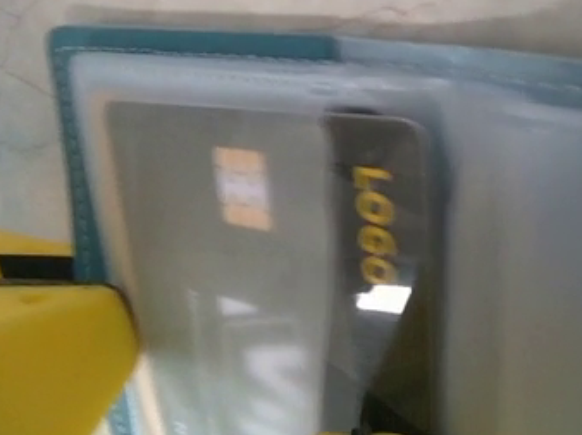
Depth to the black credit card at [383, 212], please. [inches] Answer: 3.1
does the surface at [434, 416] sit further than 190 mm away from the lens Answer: nope
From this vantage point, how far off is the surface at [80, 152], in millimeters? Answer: 115
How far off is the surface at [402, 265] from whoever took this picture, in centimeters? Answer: 8.0
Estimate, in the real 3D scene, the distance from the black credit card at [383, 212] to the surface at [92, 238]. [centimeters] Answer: 6.1
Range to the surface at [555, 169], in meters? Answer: 0.065
